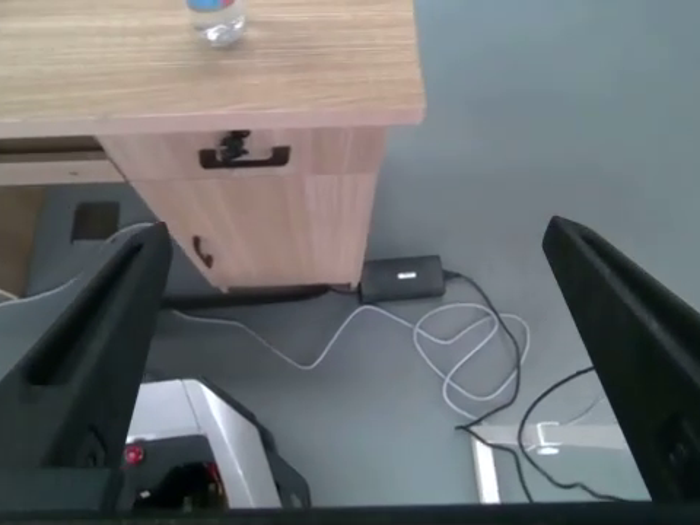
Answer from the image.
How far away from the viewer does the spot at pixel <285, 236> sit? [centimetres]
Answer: 82.0 centimetres
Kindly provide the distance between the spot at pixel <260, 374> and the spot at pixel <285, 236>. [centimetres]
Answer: 43.7 centimetres
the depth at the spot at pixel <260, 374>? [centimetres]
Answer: 111.2 centimetres
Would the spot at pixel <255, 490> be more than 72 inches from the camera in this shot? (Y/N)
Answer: N
